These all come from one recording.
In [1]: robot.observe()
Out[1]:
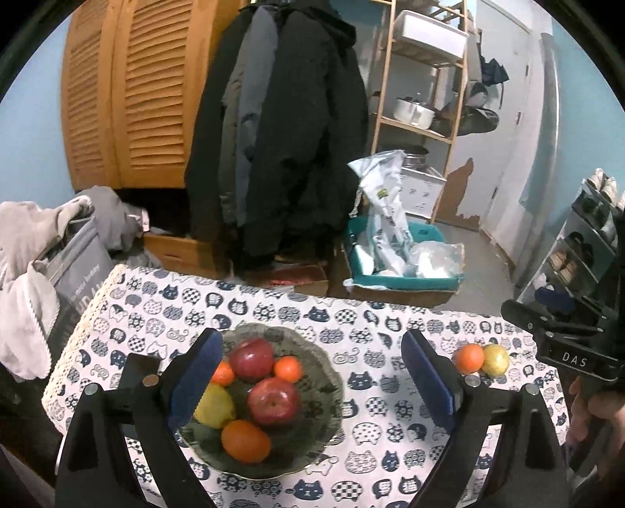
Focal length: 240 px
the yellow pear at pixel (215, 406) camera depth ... 253 mm.
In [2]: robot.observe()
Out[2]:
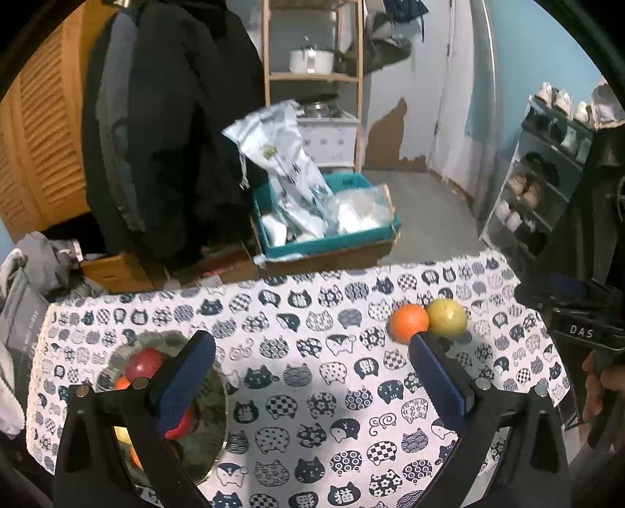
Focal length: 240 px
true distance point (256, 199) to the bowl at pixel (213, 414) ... 533 mm.
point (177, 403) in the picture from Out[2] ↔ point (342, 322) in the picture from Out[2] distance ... 325 mm.
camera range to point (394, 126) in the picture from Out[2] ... 1428 mm.
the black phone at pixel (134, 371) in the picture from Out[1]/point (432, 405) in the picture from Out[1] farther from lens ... The black phone at pixel (134, 371) in the picture from Out[1].
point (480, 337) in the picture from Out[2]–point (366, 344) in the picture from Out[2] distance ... 229 mm.
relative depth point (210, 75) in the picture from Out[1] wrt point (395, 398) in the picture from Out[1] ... 104 mm.
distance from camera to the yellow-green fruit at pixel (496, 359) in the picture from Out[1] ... 339 mm.
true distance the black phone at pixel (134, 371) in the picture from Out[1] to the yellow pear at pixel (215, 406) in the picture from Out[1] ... 182 mm.
